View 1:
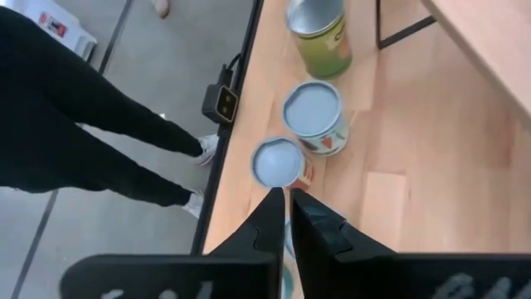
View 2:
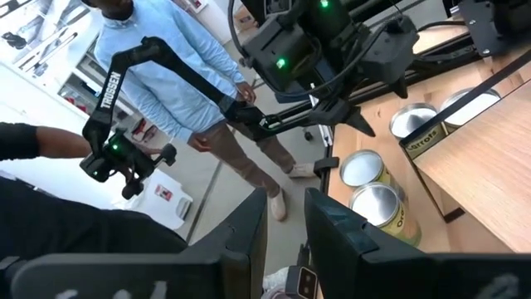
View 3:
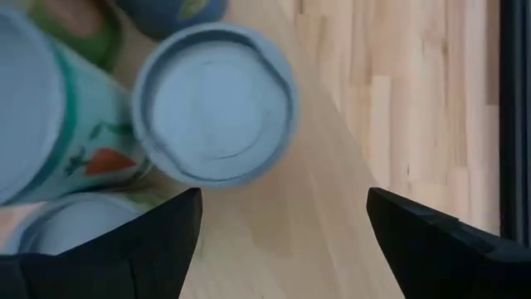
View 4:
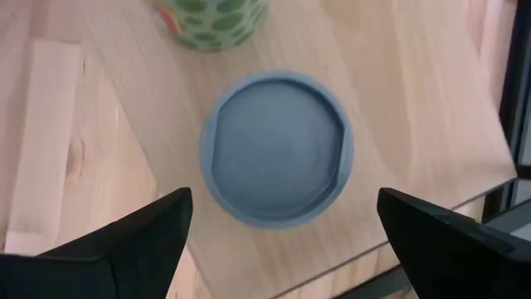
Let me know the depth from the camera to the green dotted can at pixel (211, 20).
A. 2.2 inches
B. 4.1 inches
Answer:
B
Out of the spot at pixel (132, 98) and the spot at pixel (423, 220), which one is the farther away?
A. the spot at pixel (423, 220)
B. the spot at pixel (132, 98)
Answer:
B
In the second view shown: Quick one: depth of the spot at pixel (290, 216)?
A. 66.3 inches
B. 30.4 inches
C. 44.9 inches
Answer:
A
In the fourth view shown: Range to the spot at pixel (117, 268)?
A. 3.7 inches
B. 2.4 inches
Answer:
B
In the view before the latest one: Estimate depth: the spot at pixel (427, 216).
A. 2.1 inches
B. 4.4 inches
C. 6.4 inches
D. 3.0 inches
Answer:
D
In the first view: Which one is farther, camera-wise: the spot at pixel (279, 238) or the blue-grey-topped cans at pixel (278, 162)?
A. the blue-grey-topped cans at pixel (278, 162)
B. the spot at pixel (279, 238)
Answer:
A
